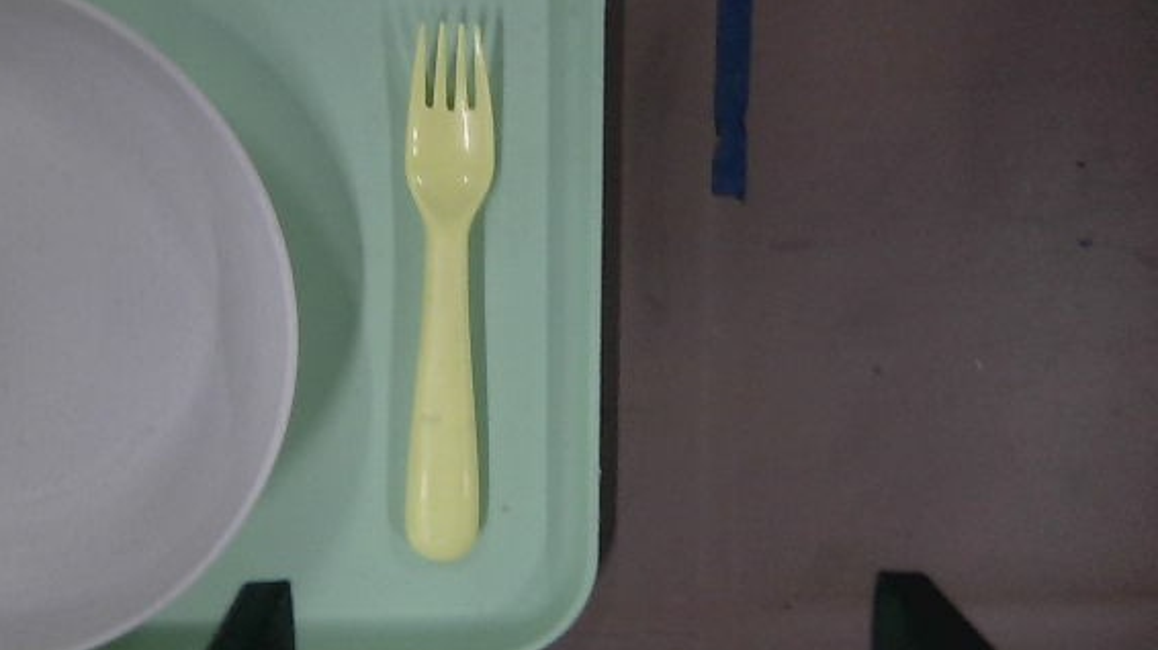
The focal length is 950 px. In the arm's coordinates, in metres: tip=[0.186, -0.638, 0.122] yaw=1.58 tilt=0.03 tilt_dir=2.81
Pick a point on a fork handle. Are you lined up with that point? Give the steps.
Fork handle: pixel (442, 450)
Where the gripper would land: (545, 424)
Error right in the image ≈ -0.031 m
Error up in the image ≈ -0.007 m
Image right, in the arm's axes = (cos(yaw), sin(yaw)) = (cos(1.58), sin(1.58)) = (-0.009, 1.000)
Image up, in the arm's axes = (-sin(yaw), cos(yaw)) = (-1.000, -0.009)
Move = error right × image right + error up × image up = -0.031 × (-0.009, 1.000) + (-0.007) × (-1.000, -0.009) = (0.007, -0.031) m
Goal = tip + move = (0.186, -0.638) + (0.007, -0.031) = (0.193, -0.669) m
Length of the move = √(0.007² + (-0.031)²) = 0.032 m
Lined up (within 0.02 m)? 0.032 ≥ 0.02, so no
